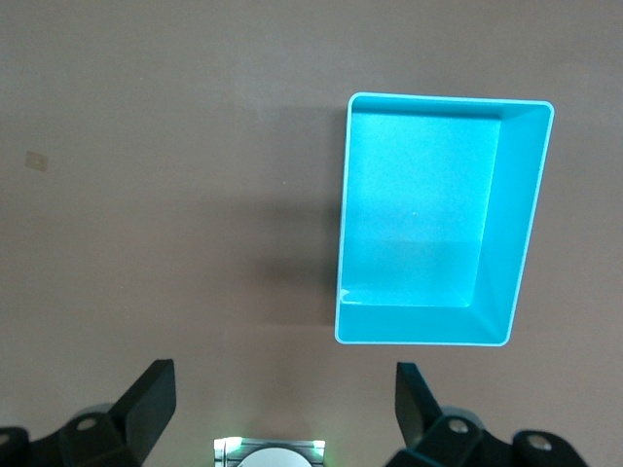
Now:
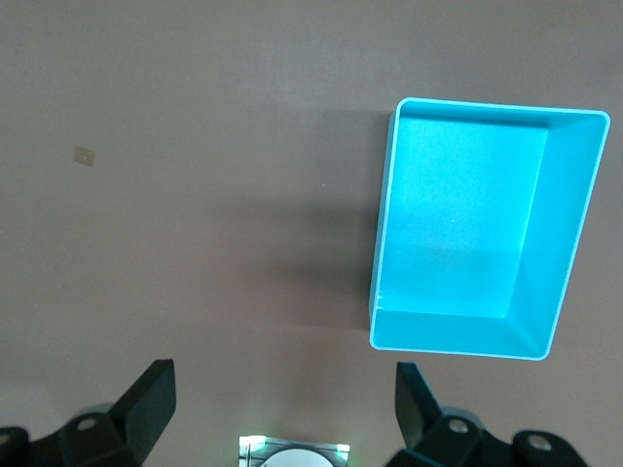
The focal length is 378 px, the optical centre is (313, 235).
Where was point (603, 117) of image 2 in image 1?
[547, 107]
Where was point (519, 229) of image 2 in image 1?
[478, 219]
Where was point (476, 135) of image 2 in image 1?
[432, 128]
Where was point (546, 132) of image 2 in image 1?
[499, 124]
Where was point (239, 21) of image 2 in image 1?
[191, 20]
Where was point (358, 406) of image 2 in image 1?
[331, 401]
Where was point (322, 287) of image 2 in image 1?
[289, 285]
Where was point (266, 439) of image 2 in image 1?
[241, 440]
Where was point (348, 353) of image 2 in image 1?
[318, 349]
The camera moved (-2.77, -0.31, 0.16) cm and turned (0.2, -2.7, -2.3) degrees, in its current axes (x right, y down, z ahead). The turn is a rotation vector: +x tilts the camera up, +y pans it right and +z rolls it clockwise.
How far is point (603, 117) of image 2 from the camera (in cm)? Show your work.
In image 1: (547, 107)
Lens distortion: small
With the camera's turn undone = (547, 107) rotated by (-0.2, 2.7, 2.3) degrees = (577, 115)
Parallax in x = 577 − 603 = -26 px
Pixels from centre = 577 − 313 = 264 px
Depth = (focal length × move right − pixels from centre × move ahead) / parallax = (378 × (-2.77) − 264 × 0.16) / (-26) = (-1047.06 − 42.24) / (-26) = -1089.3 / (-26) = 41.9 cm
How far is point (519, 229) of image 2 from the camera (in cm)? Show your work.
In image 1: (478, 219)
Lens distortion: small
With the camera's turn undone = (478, 219) rotated by (-0.2, 2.7, 2.3) degrees = (500, 227)
Parallax in x = 500 − 519 = -19 px
Pixels from centre = 500 − 313 = 187 px
Depth = (focal length × move right − pixels from centre × move ahead) / parallax = (378 × (-2.77) − 187 × 0.16) / (-19) = (-1047.06 − 29.92) / (-19) = -1076.98 / (-19) = 56.7 cm
